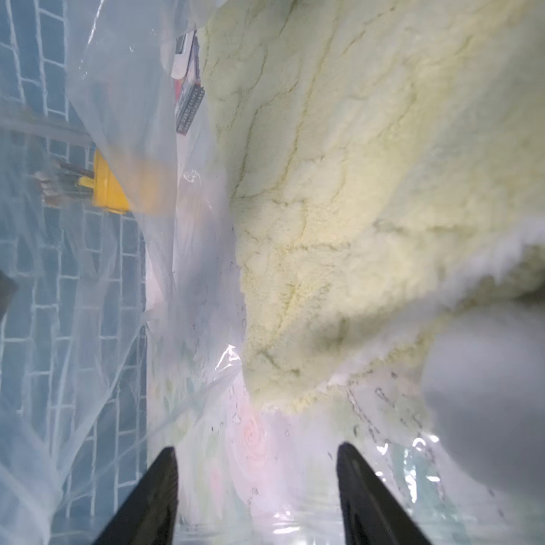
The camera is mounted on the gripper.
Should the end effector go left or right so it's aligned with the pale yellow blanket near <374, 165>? Right, no doubt.
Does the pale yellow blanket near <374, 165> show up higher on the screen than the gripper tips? Yes.
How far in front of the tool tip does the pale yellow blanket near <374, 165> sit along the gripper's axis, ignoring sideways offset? 9 centimetres more.
